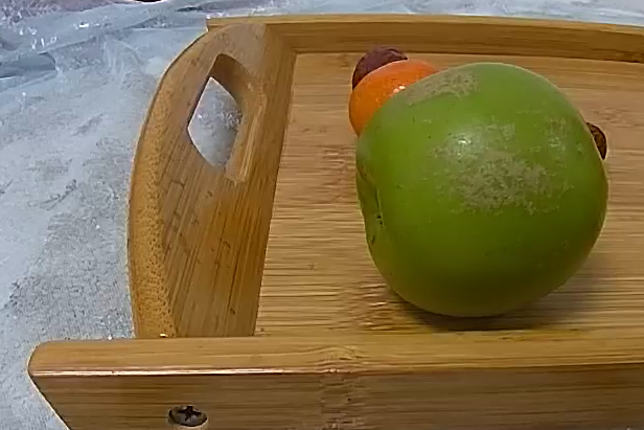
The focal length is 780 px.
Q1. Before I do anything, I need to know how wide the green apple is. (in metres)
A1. 0.053 meters

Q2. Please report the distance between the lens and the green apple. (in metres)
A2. 0.152 meters

